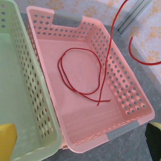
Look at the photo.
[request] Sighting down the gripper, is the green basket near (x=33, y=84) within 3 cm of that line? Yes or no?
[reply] No.
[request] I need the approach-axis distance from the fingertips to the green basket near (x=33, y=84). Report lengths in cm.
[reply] 12.8 cm.
